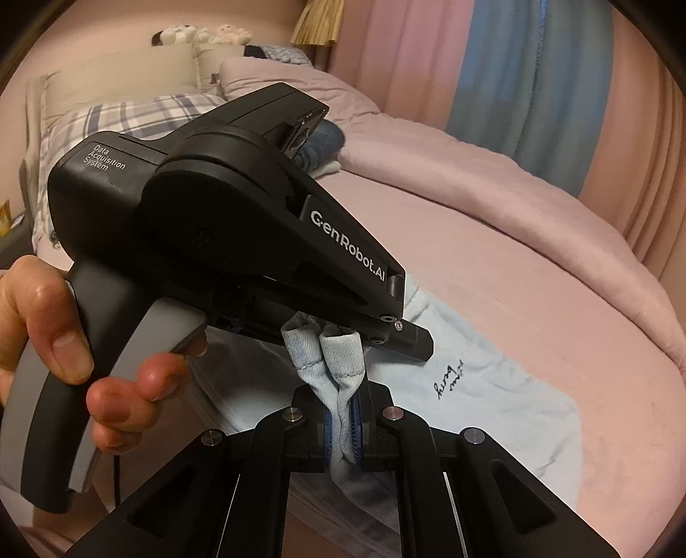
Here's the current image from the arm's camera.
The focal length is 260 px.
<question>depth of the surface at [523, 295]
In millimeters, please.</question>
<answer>326mm</answer>
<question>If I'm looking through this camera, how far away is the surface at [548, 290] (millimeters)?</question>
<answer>353mm</answer>
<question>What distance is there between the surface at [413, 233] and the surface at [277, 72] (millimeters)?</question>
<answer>833mm</answer>
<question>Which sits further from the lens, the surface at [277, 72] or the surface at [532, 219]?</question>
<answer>The surface at [277, 72]</answer>
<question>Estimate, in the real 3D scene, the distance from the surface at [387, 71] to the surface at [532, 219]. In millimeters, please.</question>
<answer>1173mm</answer>
